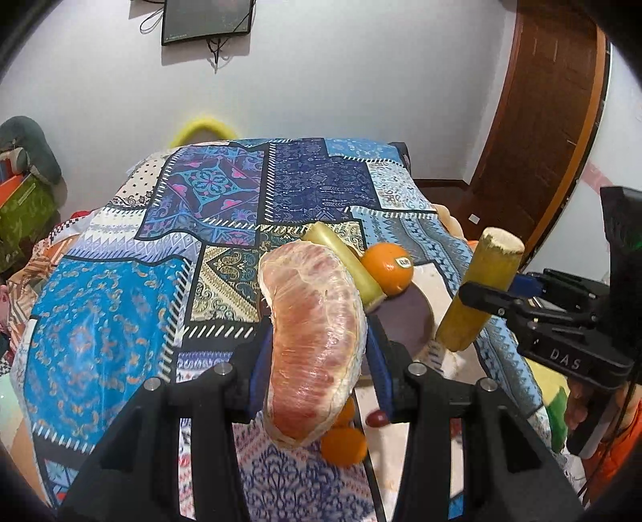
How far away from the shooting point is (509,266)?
5.23 inches

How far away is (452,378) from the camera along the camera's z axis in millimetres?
225

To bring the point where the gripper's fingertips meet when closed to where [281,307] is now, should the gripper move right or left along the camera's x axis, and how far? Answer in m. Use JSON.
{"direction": "left", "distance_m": 0.019}

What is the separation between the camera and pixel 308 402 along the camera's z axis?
0.09m

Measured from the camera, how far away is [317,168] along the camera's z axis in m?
0.47

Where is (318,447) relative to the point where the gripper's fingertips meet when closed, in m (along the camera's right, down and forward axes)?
(-0.002, 0.126, 0.036)

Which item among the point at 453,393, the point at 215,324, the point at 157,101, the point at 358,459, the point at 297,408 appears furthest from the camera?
the point at 157,101

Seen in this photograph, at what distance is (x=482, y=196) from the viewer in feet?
5.87

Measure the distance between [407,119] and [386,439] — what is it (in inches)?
65.29

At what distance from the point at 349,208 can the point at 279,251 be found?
0.996ft

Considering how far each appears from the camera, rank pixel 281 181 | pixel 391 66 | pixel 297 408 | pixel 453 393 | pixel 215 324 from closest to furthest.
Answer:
pixel 453 393
pixel 297 408
pixel 215 324
pixel 281 181
pixel 391 66

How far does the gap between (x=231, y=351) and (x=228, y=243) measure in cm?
16.5

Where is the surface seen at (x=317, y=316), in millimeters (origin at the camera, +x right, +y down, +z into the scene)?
(-2, 24, 105)

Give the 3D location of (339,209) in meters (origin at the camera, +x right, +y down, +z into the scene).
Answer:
(0.030, -0.085, 0.413)

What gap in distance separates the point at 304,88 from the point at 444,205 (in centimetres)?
132.7

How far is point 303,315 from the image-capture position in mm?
107

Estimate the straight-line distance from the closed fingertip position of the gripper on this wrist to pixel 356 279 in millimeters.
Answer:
132

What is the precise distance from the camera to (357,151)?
0.52 meters

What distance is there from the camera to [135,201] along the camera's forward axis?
1.074 ft

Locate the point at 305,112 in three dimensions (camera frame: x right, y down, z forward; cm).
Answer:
(-8.5, -76.7, 112.8)

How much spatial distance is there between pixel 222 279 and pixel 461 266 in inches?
13.57

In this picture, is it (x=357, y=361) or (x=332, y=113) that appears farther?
(x=332, y=113)

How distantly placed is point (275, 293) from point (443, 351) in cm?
22.6

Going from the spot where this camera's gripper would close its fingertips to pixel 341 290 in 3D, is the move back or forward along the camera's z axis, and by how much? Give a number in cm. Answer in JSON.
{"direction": "back", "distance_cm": 1.9}

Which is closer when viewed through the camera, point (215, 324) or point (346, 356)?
point (346, 356)

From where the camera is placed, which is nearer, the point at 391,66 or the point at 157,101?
the point at 157,101

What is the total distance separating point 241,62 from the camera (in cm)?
82.3
